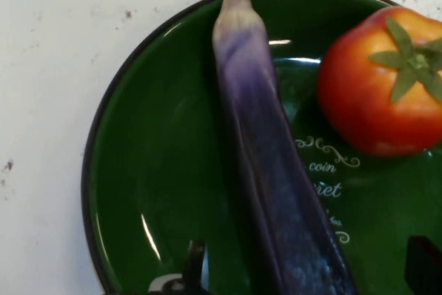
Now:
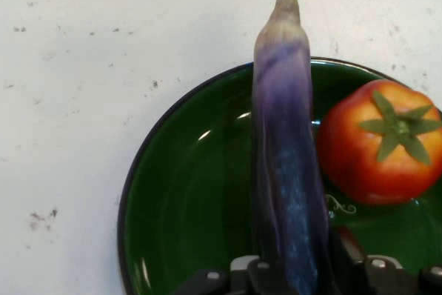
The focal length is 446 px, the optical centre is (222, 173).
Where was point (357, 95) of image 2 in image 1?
[368, 23]
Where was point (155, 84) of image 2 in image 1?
[129, 14]
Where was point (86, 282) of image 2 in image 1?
[49, 244]
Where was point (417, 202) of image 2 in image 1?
[430, 154]
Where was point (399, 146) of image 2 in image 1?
[417, 83]
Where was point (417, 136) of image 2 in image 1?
[438, 72]
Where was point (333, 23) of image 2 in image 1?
out of view
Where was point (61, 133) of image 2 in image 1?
[17, 73]
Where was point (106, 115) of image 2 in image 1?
[70, 52]
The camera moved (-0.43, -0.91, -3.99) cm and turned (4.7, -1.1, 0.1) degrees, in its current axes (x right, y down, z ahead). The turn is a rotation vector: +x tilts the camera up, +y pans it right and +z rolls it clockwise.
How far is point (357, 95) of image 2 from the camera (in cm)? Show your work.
Match in image 1: (368, 23)
Lens distortion: small
Corrected for the turn = (368, 23) rotated by (-4.7, 1.1, -0.1) degrees = (374, 62)
Shift in y = 62 - 95 = -33 px
Pixels from centre = 62 - 173 = -111 px
Depth = (focal length * move down - pixels from centre * move ahead) / shift = (446 * (-0.91) - (-111) * (-3.99)) / (-33) = (-405.86 - 442.89) / (-33) = -848.75 / (-33) = 25.7 cm
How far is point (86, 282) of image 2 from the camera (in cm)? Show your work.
Match in image 1: (49, 244)
Lens distortion: small
Corrected for the turn = (49, 244) rotated by (-4.7, 1.1, -0.1) degrees = (56, 282)
Shift in x = 56 - 86 = -30 px
Pixels from centre = 56 - 222 = -166 px
Depth = (focal length * move right - pixels from centre * move ahead) / shift = (446 * (-0.43) - (-166) * (-3.99)) / (-30) = (-191.78 - 662.34) / (-30) = -854.12 / (-30) = 28.5 cm
